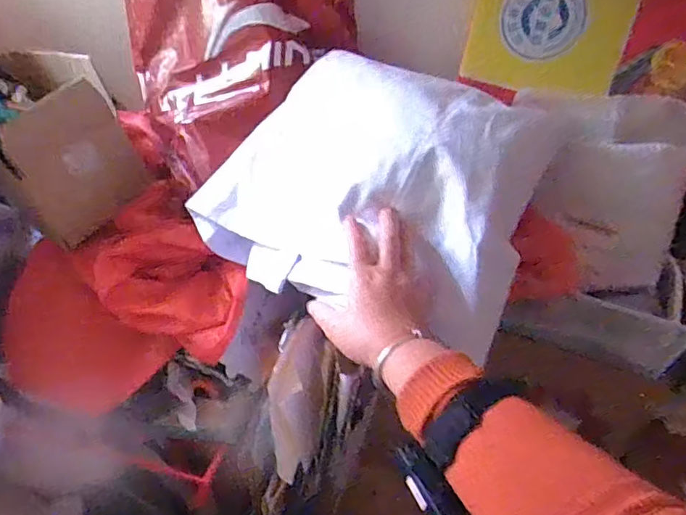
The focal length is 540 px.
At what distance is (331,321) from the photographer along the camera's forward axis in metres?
0.485

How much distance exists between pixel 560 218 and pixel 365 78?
292 millimetres

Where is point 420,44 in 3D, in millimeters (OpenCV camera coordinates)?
(120, -331, 833)

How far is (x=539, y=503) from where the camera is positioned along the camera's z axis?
324 millimetres

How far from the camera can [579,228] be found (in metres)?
0.642

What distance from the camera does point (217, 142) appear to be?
2.331 feet

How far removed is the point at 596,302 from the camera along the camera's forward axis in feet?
2.103

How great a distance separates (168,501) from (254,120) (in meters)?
0.577

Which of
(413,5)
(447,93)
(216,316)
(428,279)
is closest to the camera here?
(428,279)

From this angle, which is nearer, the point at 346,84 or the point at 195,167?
the point at 346,84

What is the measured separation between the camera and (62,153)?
67.5 centimetres

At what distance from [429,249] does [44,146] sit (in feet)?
1.616

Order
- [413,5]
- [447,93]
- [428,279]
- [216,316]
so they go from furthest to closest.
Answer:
[413,5] > [216,316] > [447,93] > [428,279]

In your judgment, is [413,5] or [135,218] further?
[413,5]

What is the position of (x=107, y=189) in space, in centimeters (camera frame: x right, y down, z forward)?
(-31.8, -9.2, 72.3)

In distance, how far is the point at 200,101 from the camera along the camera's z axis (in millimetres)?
727

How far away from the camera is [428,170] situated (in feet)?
1.779

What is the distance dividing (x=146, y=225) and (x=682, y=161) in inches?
26.12

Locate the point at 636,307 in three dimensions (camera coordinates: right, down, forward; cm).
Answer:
(33.4, 5.7, 61.3)

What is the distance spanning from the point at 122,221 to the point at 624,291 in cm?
63.9

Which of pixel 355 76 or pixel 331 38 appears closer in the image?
pixel 355 76

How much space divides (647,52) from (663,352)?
1.134ft

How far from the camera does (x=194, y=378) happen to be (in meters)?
0.761
